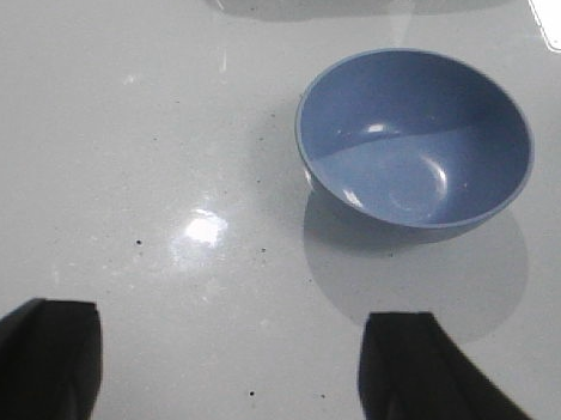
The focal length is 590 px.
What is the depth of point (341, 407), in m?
0.310
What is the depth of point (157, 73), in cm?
43.9
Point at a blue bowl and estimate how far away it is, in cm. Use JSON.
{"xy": [415, 139], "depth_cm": 39.6}
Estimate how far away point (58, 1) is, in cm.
48.2
